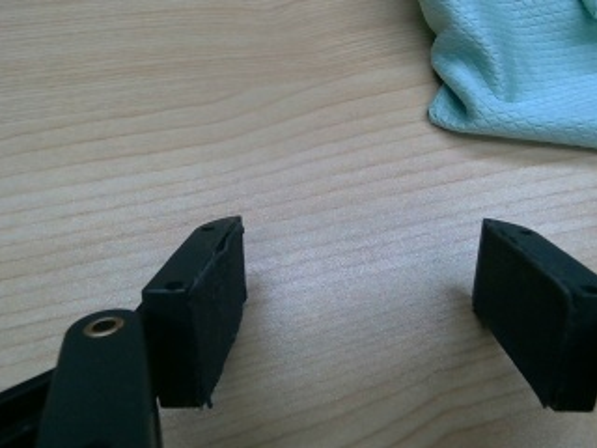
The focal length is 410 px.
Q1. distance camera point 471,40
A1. Its depth is about 5.2 in.

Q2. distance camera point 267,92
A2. Its depth is about 5.8 in.

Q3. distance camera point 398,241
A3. Its depth is about 4.5 in.

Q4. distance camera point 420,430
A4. Its depth is about 3.5 in.

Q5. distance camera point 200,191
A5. Its depth is about 5.0 in.

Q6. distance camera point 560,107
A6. Its depth is about 5.0 in.

